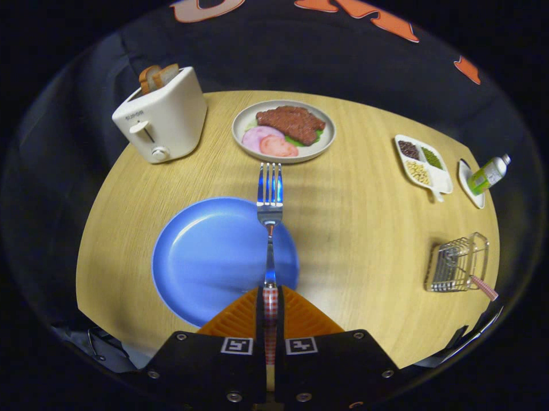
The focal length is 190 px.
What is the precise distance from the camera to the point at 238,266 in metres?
0.229

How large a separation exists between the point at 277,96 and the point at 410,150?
372mm

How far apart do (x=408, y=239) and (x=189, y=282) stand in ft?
1.129

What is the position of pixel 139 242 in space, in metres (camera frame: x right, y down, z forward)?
(-0.227, 0.070, 0.251)

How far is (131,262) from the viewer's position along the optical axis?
0.235 metres

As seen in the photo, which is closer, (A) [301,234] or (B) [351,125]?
(A) [301,234]

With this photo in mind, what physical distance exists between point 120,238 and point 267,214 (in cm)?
29.8

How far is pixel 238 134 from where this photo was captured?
1.082 feet

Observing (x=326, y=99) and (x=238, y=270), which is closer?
(x=238, y=270)

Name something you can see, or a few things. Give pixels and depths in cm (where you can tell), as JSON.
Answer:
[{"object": "blue plate", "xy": [203, 257], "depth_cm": 23.4}, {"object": "fork", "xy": [270, 228]}, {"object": "wire cutlery holder", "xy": [457, 264]}]

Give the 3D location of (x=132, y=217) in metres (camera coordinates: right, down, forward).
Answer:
(-0.260, 0.022, 0.273)

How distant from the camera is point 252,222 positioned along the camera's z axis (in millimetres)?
252

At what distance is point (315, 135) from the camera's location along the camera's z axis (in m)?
0.316

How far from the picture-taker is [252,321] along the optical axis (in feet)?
0.280

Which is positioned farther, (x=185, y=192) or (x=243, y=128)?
(x=243, y=128)

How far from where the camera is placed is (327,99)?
1.408 ft

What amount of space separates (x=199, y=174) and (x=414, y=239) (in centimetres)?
39.2

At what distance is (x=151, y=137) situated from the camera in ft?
0.808
